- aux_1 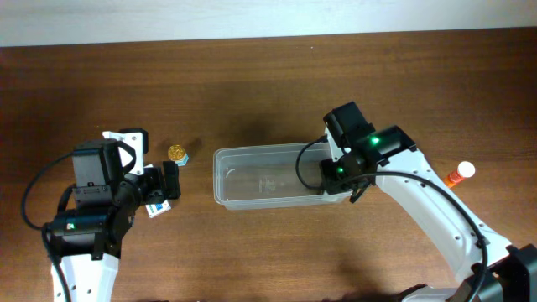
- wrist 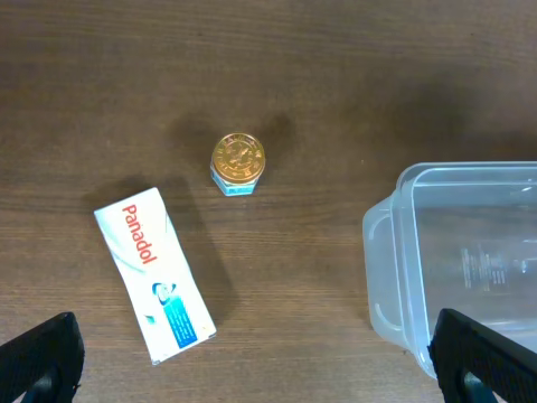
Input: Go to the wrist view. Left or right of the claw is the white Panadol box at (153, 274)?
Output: left
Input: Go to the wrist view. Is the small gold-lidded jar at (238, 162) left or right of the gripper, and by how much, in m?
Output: left: 0.017m
